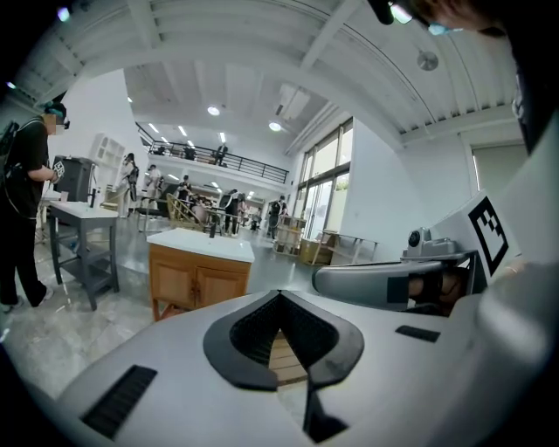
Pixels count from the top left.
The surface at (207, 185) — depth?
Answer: 19.0 ft
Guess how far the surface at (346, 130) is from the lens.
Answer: 11.1 ft
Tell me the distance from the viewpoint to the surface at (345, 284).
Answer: 0.3 ft
